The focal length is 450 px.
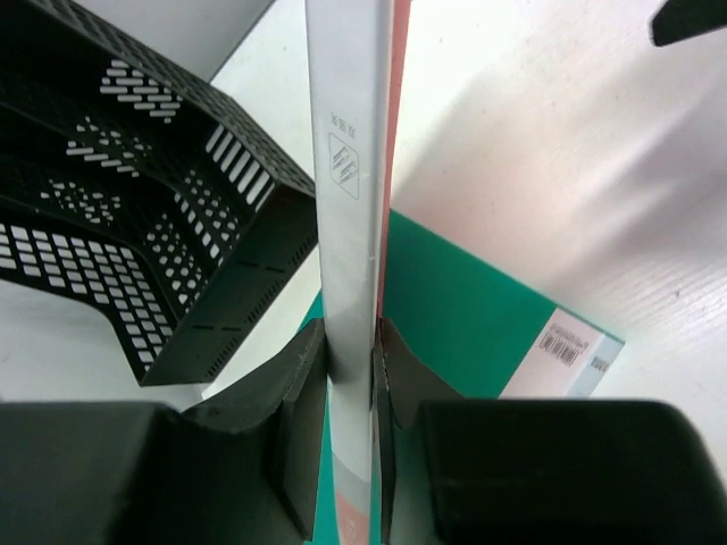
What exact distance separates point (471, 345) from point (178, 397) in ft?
1.228

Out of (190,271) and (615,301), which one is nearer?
(615,301)

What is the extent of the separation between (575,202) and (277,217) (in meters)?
0.238

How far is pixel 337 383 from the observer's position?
0.438ft

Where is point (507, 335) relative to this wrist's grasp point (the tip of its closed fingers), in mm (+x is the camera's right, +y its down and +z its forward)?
(109, 25, 175)

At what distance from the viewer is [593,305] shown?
30.4cm

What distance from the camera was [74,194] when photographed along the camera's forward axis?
0.518 meters

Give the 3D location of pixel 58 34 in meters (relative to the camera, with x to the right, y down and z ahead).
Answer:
(-0.289, -0.229, 0.412)

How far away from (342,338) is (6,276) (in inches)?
18.09

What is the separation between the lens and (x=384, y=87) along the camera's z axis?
0.086m

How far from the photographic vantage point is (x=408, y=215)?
1.299 feet

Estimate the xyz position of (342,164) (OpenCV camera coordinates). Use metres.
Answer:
(-0.005, -0.025, 0.095)

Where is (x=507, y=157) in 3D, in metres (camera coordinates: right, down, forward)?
(0.113, -0.097, 0.355)

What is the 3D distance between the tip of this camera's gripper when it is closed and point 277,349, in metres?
0.323

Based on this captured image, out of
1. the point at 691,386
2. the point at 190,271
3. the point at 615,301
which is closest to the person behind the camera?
the point at 691,386

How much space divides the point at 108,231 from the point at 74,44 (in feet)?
0.721

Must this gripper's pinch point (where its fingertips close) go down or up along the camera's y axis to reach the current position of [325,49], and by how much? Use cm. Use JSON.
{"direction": "up", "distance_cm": 6.0}

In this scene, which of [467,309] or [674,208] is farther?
[467,309]

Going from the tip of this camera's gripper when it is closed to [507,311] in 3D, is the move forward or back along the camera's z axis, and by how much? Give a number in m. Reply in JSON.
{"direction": "forward", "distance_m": 0.180}

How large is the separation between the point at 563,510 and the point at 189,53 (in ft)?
2.356

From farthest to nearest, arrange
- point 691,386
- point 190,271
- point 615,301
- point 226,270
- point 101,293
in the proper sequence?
point 190,271 → point 101,293 → point 226,270 → point 615,301 → point 691,386

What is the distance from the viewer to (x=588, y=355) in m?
0.286

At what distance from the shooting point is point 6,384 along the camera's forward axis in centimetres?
46.4

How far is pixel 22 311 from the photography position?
52.3cm

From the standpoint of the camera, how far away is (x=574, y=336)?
295mm

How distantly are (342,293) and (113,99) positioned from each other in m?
0.491
